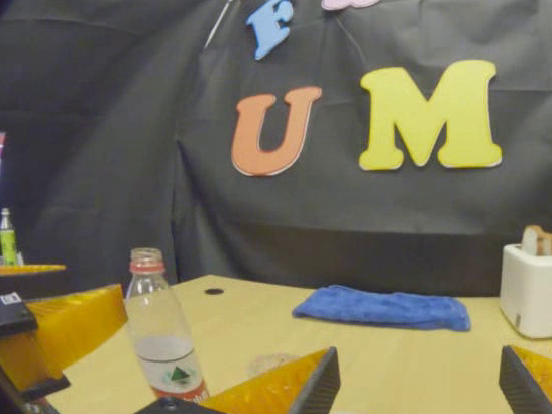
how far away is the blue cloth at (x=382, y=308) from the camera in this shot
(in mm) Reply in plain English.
Measured from the camera, the blue cloth at (x=382, y=308) is 605 millimetres away.
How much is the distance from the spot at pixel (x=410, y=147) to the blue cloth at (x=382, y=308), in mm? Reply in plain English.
The real-world distance between the spot at pixel (x=410, y=147) and the blue cloth at (x=382, y=308) is approximately 436 millimetres.
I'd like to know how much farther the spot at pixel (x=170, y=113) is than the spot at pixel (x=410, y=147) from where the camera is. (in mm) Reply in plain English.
The depth offset of the spot at pixel (x=170, y=113) relative to the spot at pixel (x=410, y=147) is 428 millimetres.
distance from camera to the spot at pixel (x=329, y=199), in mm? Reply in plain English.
The spot at pixel (x=329, y=199) sits 842 millimetres from the camera.
